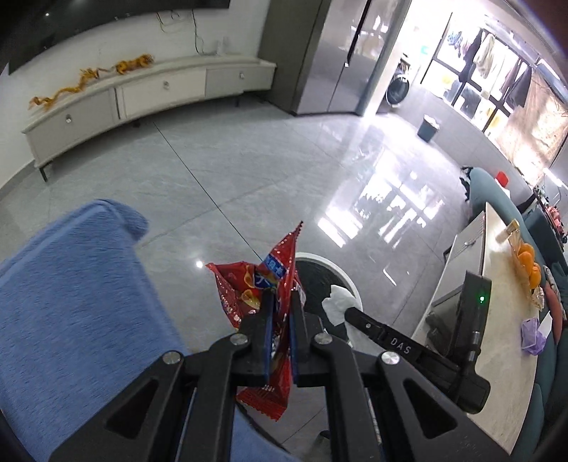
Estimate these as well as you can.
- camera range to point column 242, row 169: 40.1 in
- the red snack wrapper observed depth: 4.7 in
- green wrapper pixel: Not visible
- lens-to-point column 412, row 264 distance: 36.4 in
